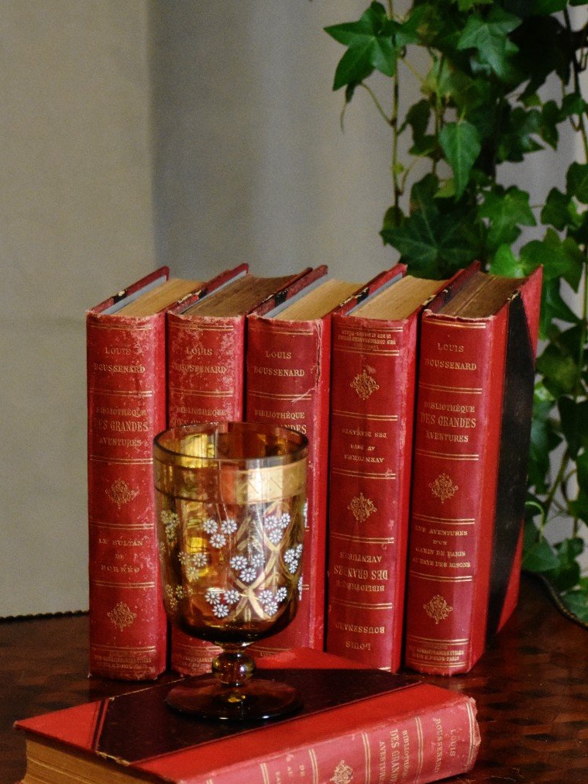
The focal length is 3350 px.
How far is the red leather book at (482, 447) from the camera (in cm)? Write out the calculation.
Edges: (482, 270), (451, 674)
Actual size ≈ 18.4 cm
Apparent size = √((482 − 451)² + (674 − 270)²) = 405 px
Depth = focal length × actual size ÷ apparent size = 3350 × 18.4 ÷ 405 = 152.2 cm
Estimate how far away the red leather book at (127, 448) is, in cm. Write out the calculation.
Edges: (148, 274), (112, 678)
Actual size ≈ 18.4 cm
Apparent size = √((148 − 112)² + (678 − 274)²) = 406 px
Depth = focal length × actual size ÷ apparent size = 3350 × 18.4 ÷ 406 = 151.8 cm
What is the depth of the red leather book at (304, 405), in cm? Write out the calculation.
Edges: (335, 278), (255, 655)
Actual size ≈ 17.3 cm
Apparent size = √((335 − 255)² + (655 − 278)²) = 385 px
Depth = focal length × actual size ÷ apparent size = 3350 × 17.3 ÷ 385 = 150.5 cm
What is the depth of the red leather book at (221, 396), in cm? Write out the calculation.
Edges: (267, 276), (174, 672)
Actual size ≈ 18.3 cm
Apparent size = √((267 − 174)² + (672 − 276)²) = 407 px
Depth = focal length × actual size ÷ apparent size = 3350 × 18.3 ÷ 407 = 150.6 cm
